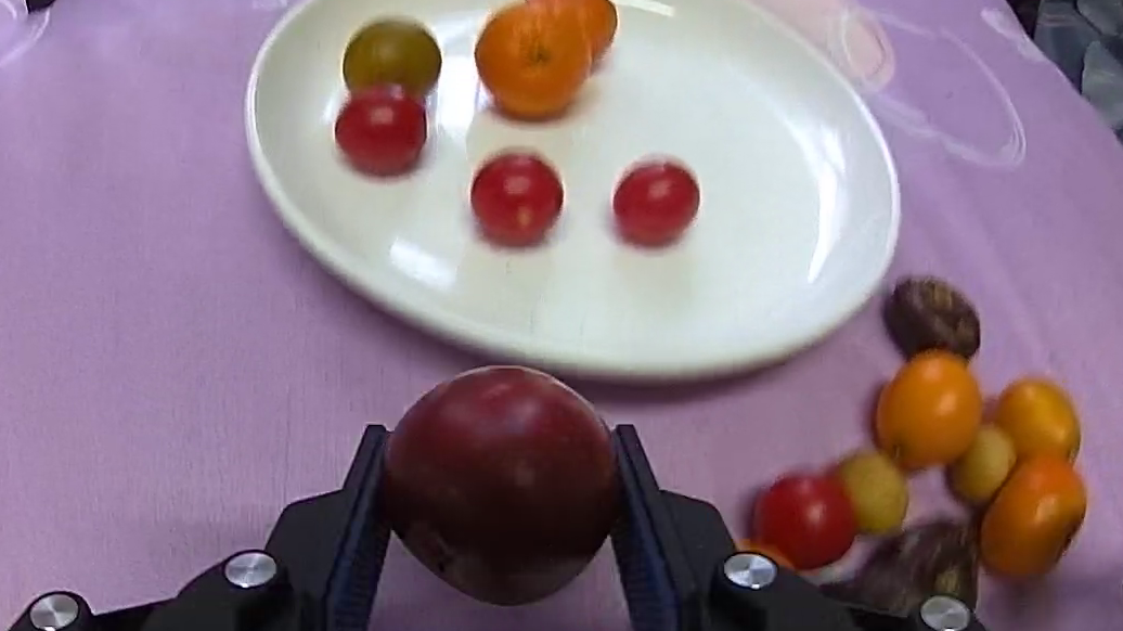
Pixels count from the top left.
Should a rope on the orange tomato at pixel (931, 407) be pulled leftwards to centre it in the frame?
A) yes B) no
A
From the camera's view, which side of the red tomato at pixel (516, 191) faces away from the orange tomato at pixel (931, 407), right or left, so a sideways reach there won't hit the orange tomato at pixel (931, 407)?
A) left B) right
A
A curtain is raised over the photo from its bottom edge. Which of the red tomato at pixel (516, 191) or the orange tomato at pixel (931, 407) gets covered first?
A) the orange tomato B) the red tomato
A
